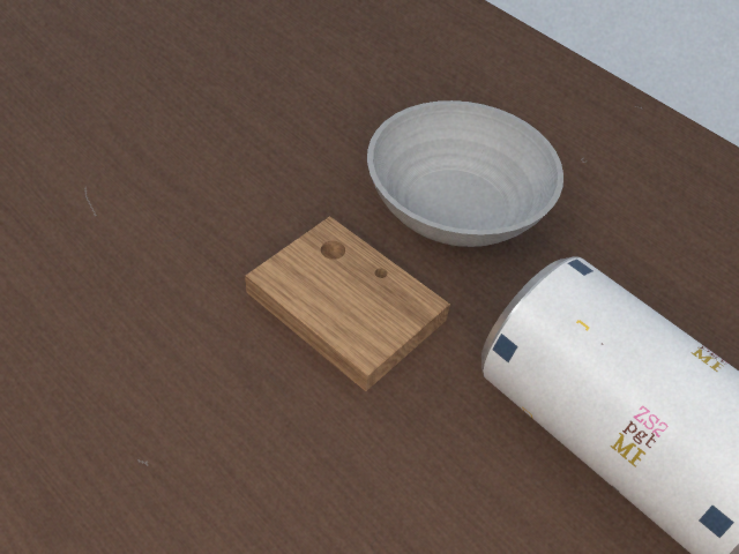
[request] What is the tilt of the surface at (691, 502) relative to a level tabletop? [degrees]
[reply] 68°.
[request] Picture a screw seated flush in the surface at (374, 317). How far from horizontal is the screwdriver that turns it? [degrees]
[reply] 90°.
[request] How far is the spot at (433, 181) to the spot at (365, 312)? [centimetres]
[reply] 10.7 cm.
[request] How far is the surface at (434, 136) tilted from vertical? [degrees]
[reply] 35°.
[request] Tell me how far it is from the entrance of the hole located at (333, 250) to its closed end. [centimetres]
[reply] 0.8 cm.
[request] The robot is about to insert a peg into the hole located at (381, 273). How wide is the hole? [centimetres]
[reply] 0.6 cm.
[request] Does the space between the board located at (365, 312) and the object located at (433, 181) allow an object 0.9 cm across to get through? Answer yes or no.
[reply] Yes.
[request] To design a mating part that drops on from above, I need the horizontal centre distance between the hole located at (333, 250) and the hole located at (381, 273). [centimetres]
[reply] 2.7 cm.
